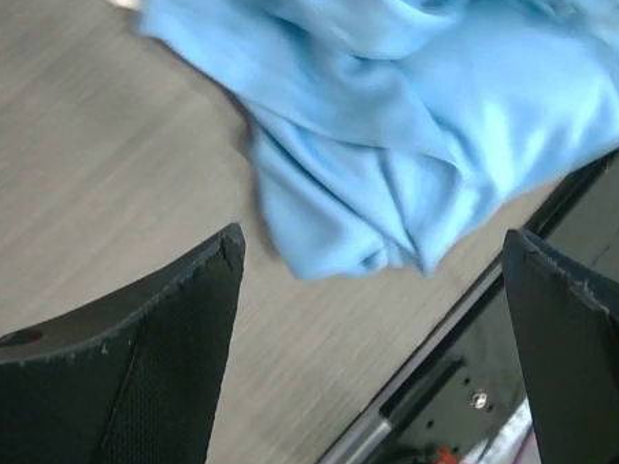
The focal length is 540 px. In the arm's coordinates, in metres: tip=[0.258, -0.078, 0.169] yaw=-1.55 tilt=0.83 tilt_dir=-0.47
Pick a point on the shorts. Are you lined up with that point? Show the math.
Shorts: at (370, 252)
Where the gripper would land if lowered vertically: (250, 163)
Offset right in the image ≈ 0.056 m
Offset up in the image ≈ -0.048 m
Image right, in the arm's axes = (cos(yaw), sin(yaw)) = (cos(-1.55), sin(-1.55)) = (0.021, -1.000)
Image up, in the arm's axes = (-sin(yaw), cos(yaw)) = (1.000, 0.021)
Move = offset right · image right + offset up · image up = 0.056 · (0.021, -1.000) + (-0.048) · (1.000, 0.021) = (-0.047, -0.057) m
Goal = tip + move = (0.258, -0.078) + (-0.047, -0.057) = (0.211, -0.135) m
Distance to move = √((-0.047)² + (-0.057)²) = 0.074 m
Lined up (within 0.02 m)? 0.074 ≥ 0.02, so no
